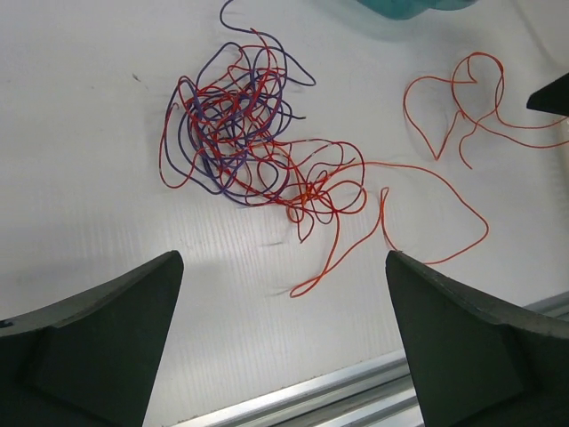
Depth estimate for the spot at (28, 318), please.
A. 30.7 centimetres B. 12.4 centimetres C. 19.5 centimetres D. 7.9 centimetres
D
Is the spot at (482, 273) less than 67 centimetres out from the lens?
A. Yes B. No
A
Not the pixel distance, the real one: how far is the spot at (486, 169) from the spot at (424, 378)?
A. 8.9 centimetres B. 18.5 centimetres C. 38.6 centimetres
C
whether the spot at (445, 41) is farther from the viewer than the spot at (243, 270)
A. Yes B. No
A
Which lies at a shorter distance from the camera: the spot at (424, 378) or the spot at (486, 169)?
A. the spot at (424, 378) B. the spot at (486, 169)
A
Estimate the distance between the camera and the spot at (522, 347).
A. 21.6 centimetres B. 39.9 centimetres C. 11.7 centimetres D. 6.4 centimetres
D
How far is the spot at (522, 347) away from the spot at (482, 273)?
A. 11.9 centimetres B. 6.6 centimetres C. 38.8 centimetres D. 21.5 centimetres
C
